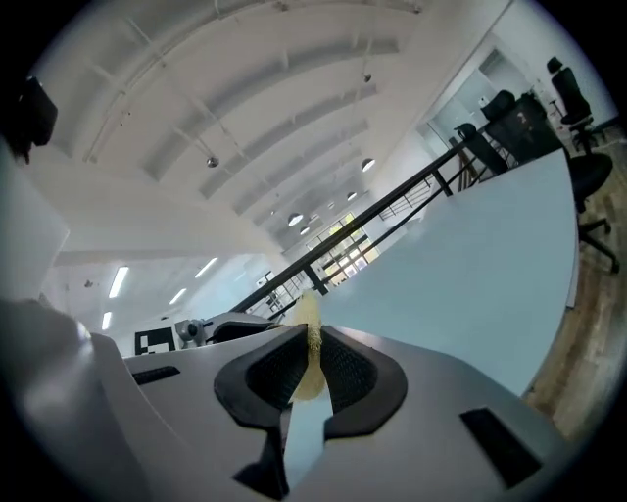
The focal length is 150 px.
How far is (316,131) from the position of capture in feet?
11.922

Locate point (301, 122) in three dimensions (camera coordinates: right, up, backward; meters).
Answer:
(-0.330, 3.407, -3.055)

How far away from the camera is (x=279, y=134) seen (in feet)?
10.148

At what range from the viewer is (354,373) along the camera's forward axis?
7.3cm

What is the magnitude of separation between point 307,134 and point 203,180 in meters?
3.023

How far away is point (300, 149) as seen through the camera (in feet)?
12.944

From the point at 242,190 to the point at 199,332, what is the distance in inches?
188.47

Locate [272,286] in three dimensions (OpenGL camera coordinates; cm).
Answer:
(-29.3, -22.9, -101.7)

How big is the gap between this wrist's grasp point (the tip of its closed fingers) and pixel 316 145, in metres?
5.414

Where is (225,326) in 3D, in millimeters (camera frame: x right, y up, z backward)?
(-133, -109, -191)

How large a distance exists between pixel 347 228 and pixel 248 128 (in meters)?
3.295

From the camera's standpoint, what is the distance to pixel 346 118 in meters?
3.609

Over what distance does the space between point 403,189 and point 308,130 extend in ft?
12.896

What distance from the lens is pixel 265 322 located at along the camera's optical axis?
0.205m

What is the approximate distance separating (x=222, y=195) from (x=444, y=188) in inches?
184.78

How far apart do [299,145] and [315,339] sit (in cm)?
494.8

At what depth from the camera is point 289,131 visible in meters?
3.166

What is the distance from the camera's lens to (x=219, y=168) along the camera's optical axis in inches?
111.26

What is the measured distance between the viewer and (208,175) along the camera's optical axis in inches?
108.13
